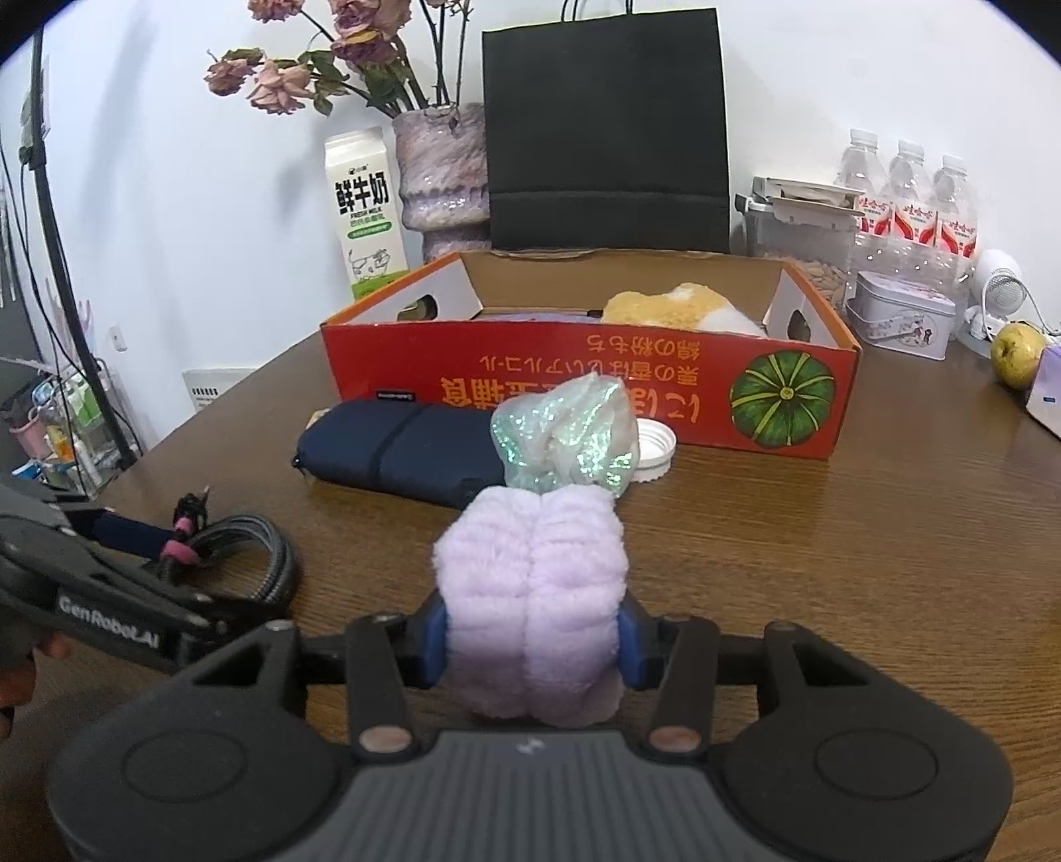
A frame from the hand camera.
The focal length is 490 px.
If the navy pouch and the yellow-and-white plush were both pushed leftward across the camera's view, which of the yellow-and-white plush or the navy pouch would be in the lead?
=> the navy pouch
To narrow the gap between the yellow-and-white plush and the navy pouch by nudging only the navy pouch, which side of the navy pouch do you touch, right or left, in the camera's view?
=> left
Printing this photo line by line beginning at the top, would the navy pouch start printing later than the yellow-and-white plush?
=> yes
